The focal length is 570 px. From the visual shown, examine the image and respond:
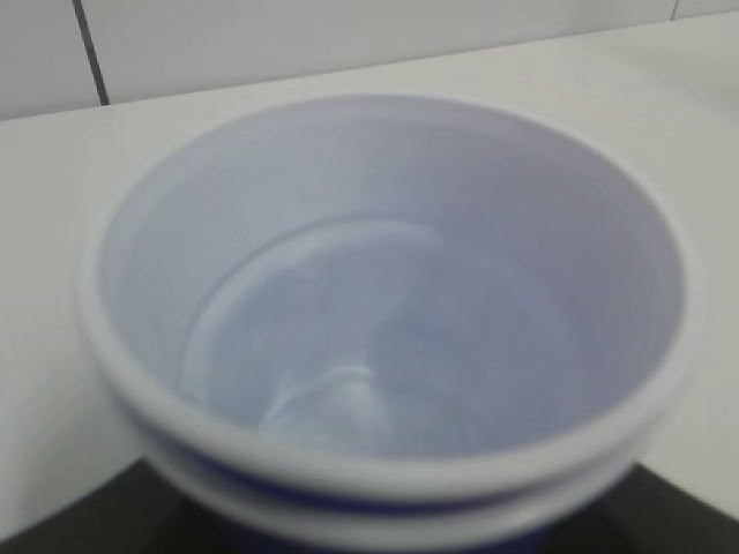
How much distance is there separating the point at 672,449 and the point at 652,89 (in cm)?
20.7

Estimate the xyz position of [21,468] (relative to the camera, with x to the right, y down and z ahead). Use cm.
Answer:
(-7.2, 4.3, 11.8)

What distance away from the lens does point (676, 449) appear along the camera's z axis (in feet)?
0.408

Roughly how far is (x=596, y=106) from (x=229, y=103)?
0.543ft

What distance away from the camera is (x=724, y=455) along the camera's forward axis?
0.123m

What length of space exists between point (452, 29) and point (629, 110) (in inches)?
4.12

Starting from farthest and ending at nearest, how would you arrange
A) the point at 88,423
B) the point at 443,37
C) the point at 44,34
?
1. the point at 443,37
2. the point at 44,34
3. the point at 88,423

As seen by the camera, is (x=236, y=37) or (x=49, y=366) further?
(x=236, y=37)

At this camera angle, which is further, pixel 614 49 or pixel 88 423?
pixel 614 49

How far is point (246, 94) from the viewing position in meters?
0.261

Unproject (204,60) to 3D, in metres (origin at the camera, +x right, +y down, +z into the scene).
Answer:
(-0.076, -0.091, 0.263)

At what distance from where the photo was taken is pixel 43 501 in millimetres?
112

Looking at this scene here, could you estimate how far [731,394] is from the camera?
136 mm

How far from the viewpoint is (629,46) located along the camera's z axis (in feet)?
1.055

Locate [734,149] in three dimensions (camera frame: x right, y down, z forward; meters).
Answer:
(0.148, -0.044, 0.232)

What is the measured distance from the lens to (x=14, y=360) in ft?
0.457

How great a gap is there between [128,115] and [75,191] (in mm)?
57

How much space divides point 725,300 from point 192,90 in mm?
230

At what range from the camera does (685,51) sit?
0.318m

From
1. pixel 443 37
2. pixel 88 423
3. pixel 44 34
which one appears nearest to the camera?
pixel 88 423

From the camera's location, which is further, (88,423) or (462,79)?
(462,79)

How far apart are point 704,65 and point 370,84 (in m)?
0.181

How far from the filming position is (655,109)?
0.260m
